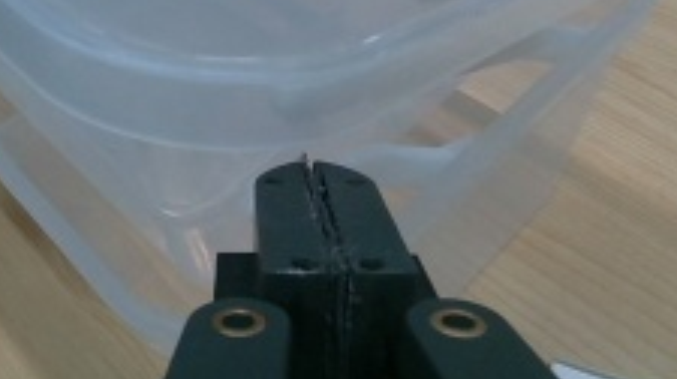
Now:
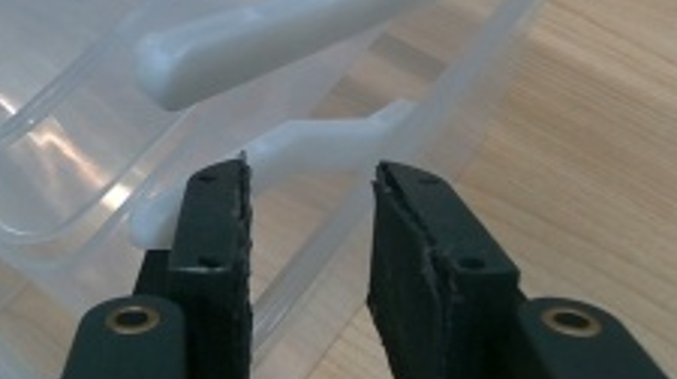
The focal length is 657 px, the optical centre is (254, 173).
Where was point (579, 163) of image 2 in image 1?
[645, 222]
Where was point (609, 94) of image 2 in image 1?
out of view
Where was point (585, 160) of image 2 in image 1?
[652, 220]
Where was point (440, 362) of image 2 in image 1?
on the gripper
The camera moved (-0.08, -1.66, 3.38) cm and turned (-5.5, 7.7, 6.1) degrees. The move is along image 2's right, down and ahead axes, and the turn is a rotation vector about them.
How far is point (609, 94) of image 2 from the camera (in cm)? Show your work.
Match in image 1: out of view, so can't triangulate
Depth by eye: about 24.5 cm
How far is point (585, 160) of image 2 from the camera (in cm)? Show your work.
Match in image 1: (652, 220)
Lens distortion: small
Without the rotation = (652, 220) rotated by (5.5, -7.7, -6.1) degrees = (539, 121)
Parallax in x = 539 - 585 = -46 px
Pixels from centre = 539 - 254 = 285 px
Depth = (focal length * move right - pixels from centre * move ahead) / parallax = (657 * (-0.08) - 285 * 3.38) / (-46) = (-52.56 - 963.3) / (-46) = -1015.86 / (-46) = 22.1 cm
